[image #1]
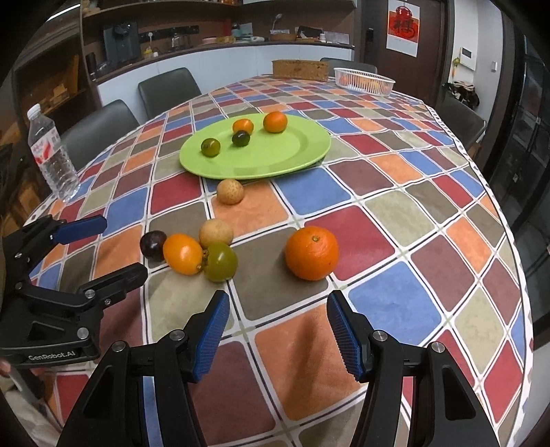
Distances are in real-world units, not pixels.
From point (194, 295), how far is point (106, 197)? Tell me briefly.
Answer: About 25.3 cm, straight-line.
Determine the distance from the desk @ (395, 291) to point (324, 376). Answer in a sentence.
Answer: It comes to 8.7 cm.
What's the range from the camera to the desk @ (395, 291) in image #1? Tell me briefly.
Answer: Estimated at 15.0 cm.
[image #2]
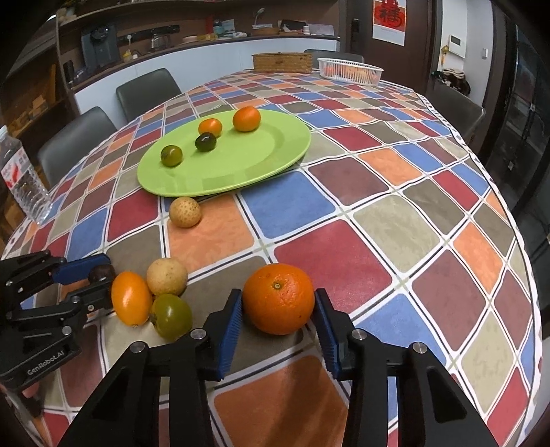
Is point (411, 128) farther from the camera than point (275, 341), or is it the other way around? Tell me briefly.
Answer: Looks like point (411, 128).
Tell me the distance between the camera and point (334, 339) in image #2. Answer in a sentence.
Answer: It's 7.3 cm away.
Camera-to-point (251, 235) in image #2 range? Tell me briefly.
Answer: 16.5 cm from the camera.
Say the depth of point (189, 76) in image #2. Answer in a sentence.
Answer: Its depth is about 104.5 cm.
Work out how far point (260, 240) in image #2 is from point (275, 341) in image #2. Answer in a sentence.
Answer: The distance is about 7.6 cm.
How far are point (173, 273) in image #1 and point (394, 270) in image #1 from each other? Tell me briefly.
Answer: Close to 19.1 cm.
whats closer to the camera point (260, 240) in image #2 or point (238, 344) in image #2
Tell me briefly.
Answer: point (238, 344) in image #2
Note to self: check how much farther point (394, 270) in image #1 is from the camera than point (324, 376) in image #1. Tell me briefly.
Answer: About 4.8 cm.
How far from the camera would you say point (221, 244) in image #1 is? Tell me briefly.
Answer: Somewhere near 15.3 cm.
